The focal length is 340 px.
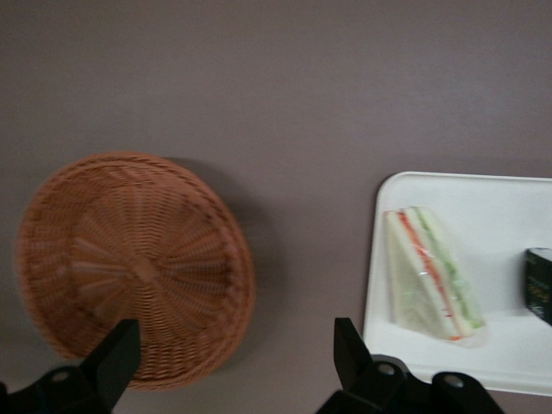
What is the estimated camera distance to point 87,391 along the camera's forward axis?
94 mm

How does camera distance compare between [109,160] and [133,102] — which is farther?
[133,102]

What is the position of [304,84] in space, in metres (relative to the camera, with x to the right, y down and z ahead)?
(0.030, -0.146, 0.382)

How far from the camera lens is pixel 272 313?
17.19 inches

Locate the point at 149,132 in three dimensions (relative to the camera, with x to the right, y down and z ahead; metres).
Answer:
(-0.158, -0.097, 0.410)

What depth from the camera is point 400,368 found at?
106 millimetres

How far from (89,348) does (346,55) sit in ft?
1.576

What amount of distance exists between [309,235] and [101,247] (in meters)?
0.270

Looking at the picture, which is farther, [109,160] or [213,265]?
[213,265]

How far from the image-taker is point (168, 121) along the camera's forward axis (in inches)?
15.95

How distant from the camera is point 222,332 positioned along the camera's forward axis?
40.5cm

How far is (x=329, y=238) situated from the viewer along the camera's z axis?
41.1 centimetres

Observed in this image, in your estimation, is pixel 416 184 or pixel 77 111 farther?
pixel 77 111

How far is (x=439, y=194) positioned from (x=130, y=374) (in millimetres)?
361

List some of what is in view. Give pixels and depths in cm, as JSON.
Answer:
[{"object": "empty basket", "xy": [133, 264], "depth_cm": 43.2}, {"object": "sandwich", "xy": [429, 274], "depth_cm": 40.1}, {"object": "tray", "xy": [392, 328], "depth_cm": 41.9}]

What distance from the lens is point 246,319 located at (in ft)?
1.257

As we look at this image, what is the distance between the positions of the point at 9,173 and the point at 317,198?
40.6cm

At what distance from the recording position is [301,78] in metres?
0.381
